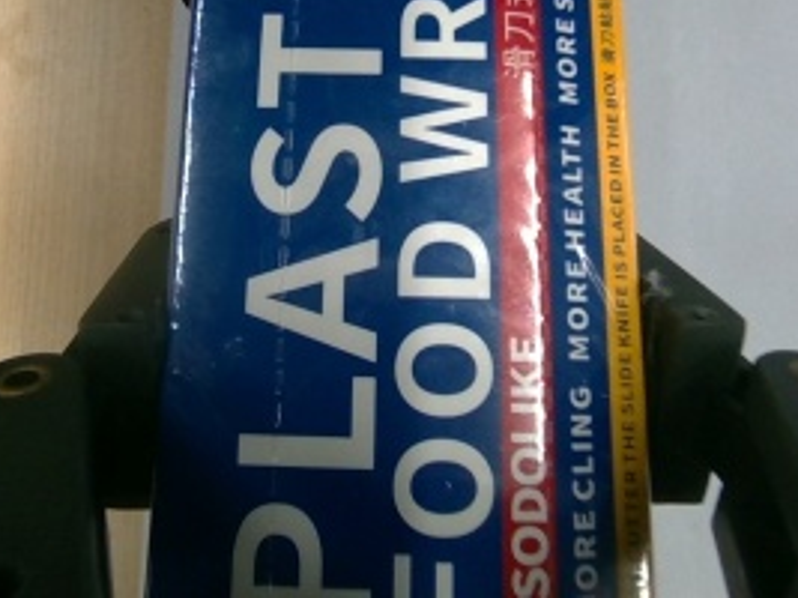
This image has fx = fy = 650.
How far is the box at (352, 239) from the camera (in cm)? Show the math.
True size ≈ 5.2 cm
Opposite edges: (174, 239), (635, 239)
Size in the image = 635 − 174 = 461 px
Distance from the camera = focal length × true size ÷ size in the image = 650 × 5.2 ÷ 461 = 7.3 cm
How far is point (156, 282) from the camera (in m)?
0.082
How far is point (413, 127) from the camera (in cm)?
7.5
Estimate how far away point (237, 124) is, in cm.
7.7
